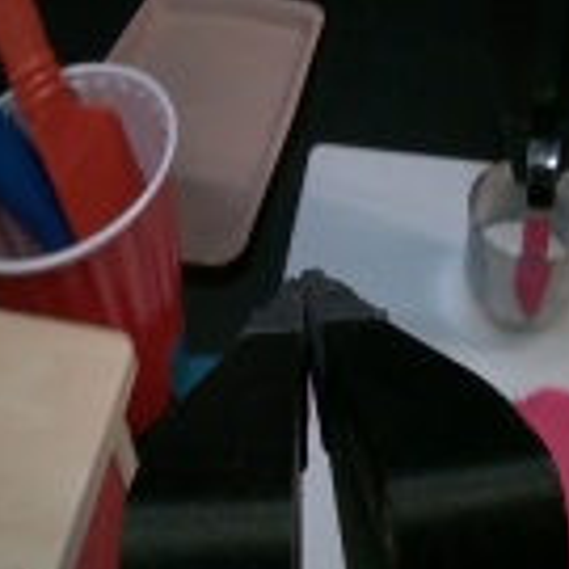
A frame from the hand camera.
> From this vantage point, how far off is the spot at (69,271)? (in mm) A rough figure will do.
~233 mm
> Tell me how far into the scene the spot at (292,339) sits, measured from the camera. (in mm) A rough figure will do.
~110 mm
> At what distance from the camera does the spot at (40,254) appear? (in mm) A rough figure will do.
~289 mm
